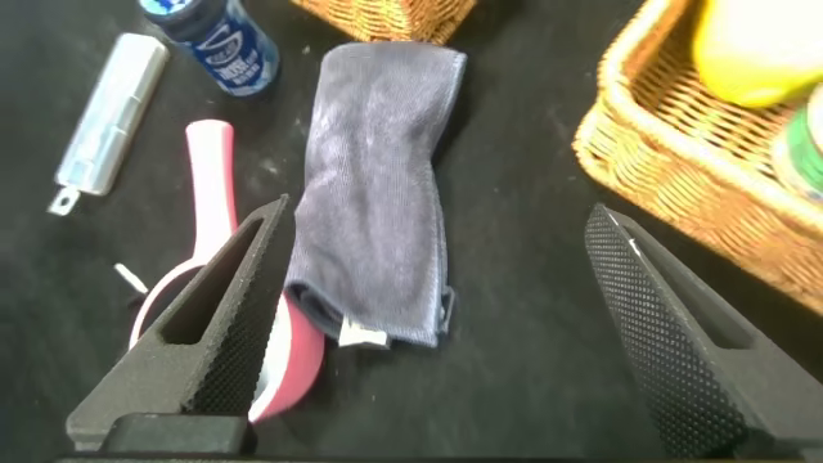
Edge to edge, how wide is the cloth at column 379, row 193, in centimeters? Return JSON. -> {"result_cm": 7.9}
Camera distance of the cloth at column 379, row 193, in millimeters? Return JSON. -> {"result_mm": 234}
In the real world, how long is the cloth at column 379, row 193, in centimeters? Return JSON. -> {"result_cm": 17.9}
